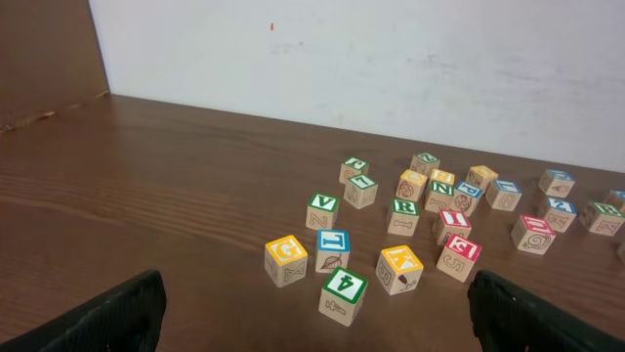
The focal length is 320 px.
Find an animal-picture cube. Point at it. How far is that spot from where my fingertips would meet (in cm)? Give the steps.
Where the fingertips would meet: pixel (311, 288), depth: about 9.5 cm
Animal-picture cube: pixel (344, 288), depth: about 26.0 cm
Forward = object depth - fingertip depth = 26.0 - 9.5 = 16.5 cm
Right of the fingertips: about 2.5 cm
Down from the fingertips: about 5.8 cm
Distance = sqrt(forward^2 + right^2 + down^2) = sqrt(16.5^2 + 2.5^2 + 5.8^2) = 17.7 cm
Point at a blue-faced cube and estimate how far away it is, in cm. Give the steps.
Pixel: (333, 239)
Edges: (315, 250), (349, 250)
Span in pixels = 349 - 315 = 34 px
Actual span: about 3.1 cm
Depth = focal length * actual span / span in pixels = 320 * 3.1 / 34 = 29.2 cm
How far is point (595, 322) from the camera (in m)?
0.29
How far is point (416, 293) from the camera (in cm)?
29.9
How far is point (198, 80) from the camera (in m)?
0.62
